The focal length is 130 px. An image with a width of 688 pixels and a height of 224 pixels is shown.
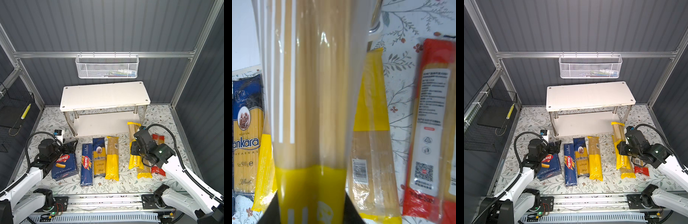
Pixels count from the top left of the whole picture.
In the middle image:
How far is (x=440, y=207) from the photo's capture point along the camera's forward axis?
23.1cm

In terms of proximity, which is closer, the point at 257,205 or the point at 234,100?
the point at 257,205

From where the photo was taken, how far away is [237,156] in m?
0.246

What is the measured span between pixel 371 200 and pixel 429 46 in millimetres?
271

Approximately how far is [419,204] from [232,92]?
471 mm

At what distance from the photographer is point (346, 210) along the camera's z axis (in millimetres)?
70

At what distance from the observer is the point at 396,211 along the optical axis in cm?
23.6

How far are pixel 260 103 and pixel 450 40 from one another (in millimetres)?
391

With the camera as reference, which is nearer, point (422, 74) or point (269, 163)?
point (269, 163)

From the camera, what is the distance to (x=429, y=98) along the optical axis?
0.829 ft

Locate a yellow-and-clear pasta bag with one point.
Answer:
(313, 97)

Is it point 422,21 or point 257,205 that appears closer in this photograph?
point 257,205

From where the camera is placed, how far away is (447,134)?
0.245 m

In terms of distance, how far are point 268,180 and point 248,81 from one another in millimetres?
225

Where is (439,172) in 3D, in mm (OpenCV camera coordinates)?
(141, 87, 239)

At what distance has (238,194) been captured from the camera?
23.8 centimetres

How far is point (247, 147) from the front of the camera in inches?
9.74

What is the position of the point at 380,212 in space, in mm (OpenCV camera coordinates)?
(56, 156, 232)
